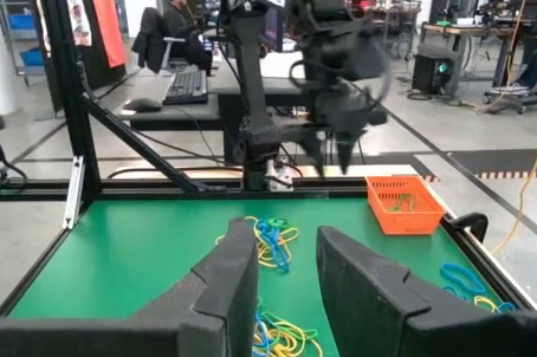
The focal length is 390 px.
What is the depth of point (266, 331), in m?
0.494
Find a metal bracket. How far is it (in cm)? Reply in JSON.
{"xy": [77, 170], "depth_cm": 77.7}
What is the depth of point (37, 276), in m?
0.610
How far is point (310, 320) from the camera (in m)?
0.529
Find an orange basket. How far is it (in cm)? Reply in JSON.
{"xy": [411, 220], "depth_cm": 69.0}
